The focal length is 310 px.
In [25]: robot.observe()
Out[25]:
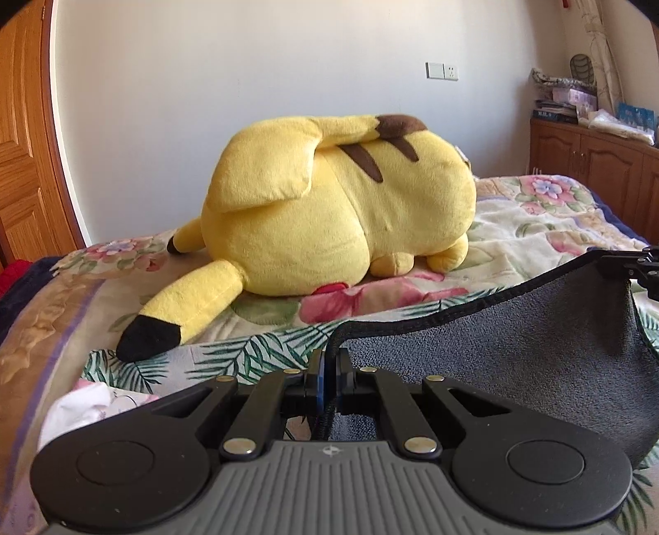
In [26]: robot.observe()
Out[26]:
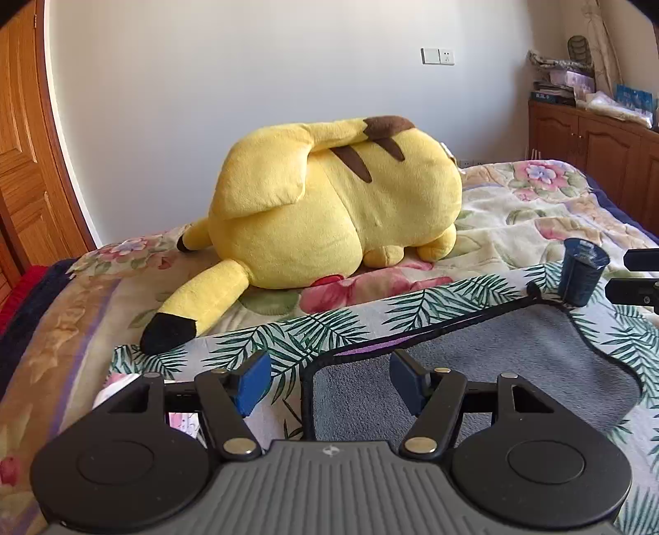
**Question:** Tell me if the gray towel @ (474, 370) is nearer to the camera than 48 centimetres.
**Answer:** yes

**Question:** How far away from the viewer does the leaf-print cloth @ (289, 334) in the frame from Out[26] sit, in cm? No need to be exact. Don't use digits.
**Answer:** thirty-two centimetres

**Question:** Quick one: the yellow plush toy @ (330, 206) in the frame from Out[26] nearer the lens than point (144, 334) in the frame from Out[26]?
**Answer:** no

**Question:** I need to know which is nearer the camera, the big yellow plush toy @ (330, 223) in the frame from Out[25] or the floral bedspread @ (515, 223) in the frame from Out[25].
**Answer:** the big yellow plush toy

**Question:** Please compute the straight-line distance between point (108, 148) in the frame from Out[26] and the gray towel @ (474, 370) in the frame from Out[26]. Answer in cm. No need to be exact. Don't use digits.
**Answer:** one hundred sixty-two centimetres

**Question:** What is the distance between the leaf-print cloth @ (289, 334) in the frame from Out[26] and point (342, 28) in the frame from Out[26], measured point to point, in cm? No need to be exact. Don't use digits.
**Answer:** one hundred thirty-two centimetres

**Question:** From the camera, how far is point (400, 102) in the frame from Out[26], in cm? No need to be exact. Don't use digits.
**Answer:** one hundred nineteen centimetres

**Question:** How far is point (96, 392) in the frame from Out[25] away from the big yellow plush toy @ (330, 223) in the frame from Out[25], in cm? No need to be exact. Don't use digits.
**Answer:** twenty-eight centimetres

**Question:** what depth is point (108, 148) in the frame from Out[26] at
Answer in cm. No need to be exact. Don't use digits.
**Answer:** one hundred six centimetres

